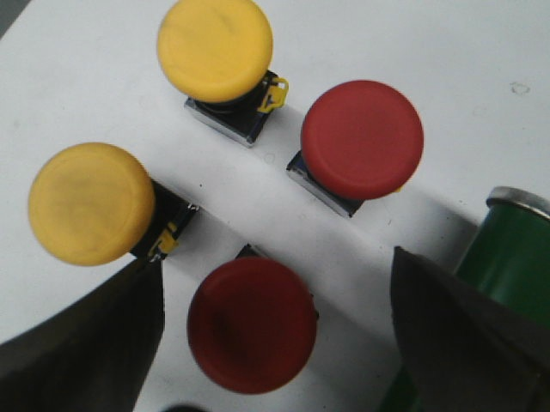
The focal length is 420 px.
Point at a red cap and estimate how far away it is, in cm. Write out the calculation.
Pixel: (362, 129)
Opposite edges: (302, 140), (423, 140)
Size in pixels = 423 - 302 = 121 px
Actual size: about 3.8 cm
Distance = focal length * actual size / size in pixels = 420 * 3.8 / 121 = 13.2 cm
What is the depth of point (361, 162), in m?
0.132
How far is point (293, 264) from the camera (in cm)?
20.2
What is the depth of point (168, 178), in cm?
20.8
